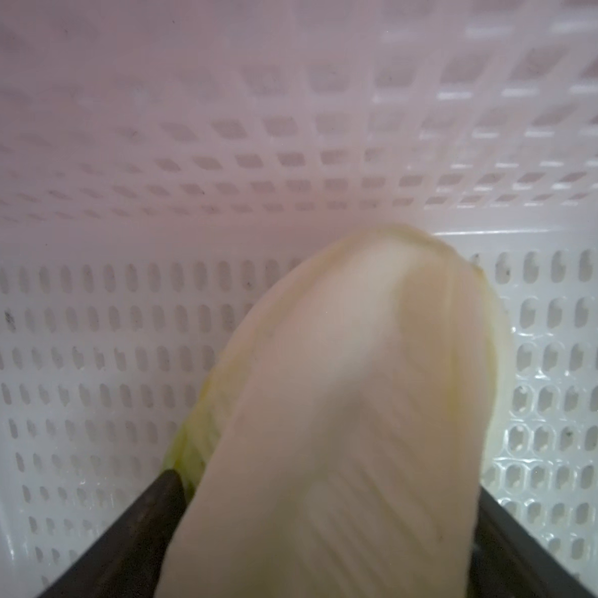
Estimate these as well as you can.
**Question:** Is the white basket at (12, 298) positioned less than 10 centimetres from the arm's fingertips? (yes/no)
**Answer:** No

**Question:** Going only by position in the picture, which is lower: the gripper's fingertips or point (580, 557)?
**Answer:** Point (580, 557)

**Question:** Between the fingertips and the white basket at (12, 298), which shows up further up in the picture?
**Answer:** The white basket at (12, 298)

